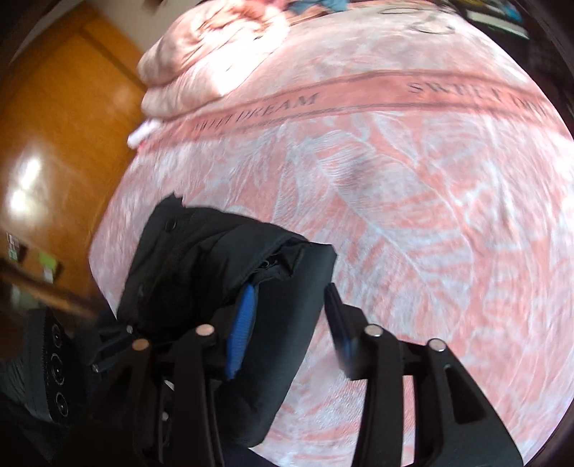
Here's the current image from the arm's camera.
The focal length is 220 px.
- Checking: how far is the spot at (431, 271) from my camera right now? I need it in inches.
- 6.4 in
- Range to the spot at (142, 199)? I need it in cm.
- 55.0 cm
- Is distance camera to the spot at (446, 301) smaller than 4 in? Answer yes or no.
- no
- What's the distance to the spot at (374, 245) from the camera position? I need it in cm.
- 19.7 cm
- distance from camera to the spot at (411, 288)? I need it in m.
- 0.166 m
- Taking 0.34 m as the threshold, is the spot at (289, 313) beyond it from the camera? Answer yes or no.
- no
